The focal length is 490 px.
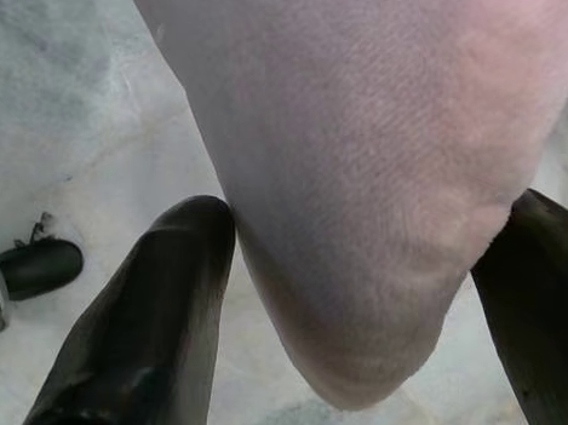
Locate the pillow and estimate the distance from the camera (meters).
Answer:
(362, 85), 0.060 meters

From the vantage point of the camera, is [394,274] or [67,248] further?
[67,248]

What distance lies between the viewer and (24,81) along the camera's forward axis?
24.22 inches

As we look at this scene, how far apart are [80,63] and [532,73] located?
2.212 feet

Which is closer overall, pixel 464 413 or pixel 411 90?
pixel 411 90

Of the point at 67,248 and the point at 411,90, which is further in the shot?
the point at 67,248

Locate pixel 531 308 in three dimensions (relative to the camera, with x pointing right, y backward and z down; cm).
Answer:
(3.5, -7.3, 1.4)

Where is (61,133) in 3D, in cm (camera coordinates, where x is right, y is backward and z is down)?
(-29.1, -62.6, -10.3)

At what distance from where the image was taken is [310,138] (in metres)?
0.063

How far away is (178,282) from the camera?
0.064 m

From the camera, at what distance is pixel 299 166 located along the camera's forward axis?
6.6cm

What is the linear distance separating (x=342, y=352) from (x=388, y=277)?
18mm

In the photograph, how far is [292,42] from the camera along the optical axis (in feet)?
0.197

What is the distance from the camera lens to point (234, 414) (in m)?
0.682

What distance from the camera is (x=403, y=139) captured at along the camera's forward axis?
61 mm

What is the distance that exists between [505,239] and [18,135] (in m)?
0.660

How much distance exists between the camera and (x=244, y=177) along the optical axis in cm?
7.4

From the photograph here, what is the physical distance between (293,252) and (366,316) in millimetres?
14
